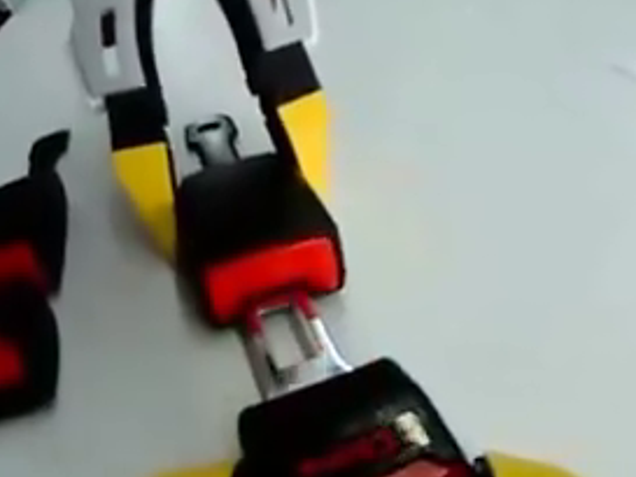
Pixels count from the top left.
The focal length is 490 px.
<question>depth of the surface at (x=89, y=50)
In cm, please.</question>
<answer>It's 16.0 cm away.</answer>
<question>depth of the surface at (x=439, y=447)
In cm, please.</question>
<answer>It's 10.1 cm away.</answer>
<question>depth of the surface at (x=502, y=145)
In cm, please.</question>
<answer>It's 26.0 cm away.</answer>
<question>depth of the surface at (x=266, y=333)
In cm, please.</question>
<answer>It's 16.3 cm away.</answer>
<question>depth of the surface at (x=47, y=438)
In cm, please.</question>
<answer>It's 14.0 cm away.</answer>
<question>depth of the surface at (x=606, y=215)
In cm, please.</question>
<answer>It's 21.1 cm away.</answer>
